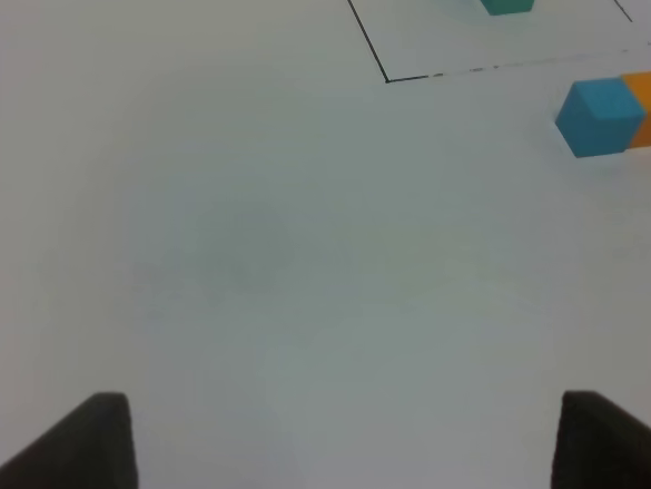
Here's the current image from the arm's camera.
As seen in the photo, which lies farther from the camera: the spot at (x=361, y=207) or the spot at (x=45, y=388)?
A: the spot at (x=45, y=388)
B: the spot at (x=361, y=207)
B: the spot at (x=361, y=207)
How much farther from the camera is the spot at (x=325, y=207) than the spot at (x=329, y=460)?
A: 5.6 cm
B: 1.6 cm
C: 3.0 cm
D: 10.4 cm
D: 10.4 cm
